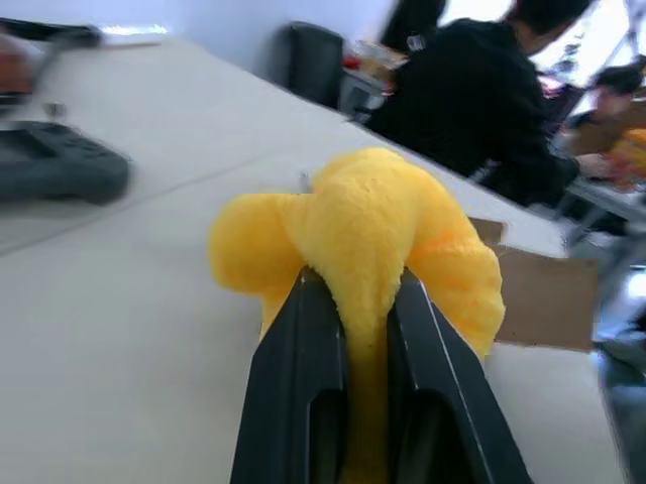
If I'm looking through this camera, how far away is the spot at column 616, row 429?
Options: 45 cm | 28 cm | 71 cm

28 cm

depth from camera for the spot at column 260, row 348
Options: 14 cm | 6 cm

6 cm

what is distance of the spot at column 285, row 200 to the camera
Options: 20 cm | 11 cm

11 cm

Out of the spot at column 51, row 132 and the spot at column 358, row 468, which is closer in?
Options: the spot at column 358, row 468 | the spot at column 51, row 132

the spot at column 358, row 468

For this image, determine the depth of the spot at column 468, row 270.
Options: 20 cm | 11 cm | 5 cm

11 cm

